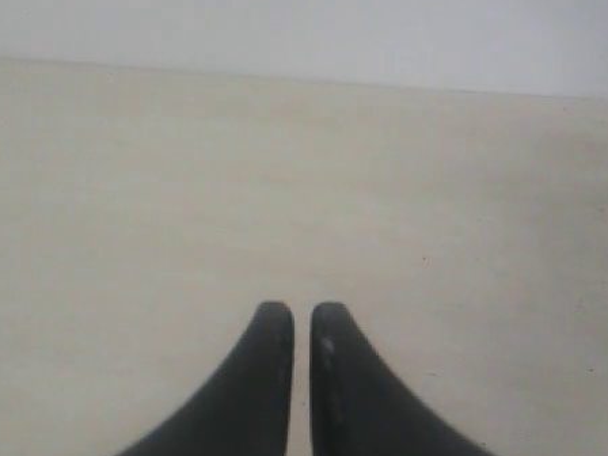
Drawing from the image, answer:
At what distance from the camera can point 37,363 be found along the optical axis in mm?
345

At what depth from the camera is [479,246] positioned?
0.43 m

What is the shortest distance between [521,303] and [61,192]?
0.32 m

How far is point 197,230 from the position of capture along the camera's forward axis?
0.45 m

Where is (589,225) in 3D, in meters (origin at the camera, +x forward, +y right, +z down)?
(0.458, 0.195, -0.002)

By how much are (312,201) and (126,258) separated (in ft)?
0.44

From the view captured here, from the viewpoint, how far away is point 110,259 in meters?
0.42

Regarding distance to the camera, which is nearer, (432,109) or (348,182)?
(348,182)

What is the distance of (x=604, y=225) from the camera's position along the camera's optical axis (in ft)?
1.50

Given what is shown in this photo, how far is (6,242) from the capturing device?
16.94 inches

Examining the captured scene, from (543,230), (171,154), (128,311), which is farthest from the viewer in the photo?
(171,154)

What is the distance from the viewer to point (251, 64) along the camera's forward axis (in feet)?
2.20

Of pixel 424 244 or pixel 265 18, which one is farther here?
pixel 265 18

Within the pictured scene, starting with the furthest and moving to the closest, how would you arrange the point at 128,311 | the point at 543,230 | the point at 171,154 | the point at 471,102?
the point at 471,102, the point at 171,154, the point at 543,230, the point at 128,311

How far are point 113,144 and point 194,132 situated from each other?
6.7 cm

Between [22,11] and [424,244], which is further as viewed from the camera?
[22,11]

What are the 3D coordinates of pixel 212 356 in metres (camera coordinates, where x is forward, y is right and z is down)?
(0.350, -0.047, 0.066)

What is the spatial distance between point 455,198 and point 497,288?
10.1 cm

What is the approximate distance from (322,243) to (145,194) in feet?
0.45

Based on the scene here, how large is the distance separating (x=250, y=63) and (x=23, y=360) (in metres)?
0.41

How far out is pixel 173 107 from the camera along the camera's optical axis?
1.984 feet

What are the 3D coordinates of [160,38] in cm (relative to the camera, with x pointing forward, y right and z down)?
(66.7, -14.4, -19.1)

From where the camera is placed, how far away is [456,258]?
0.42 metres
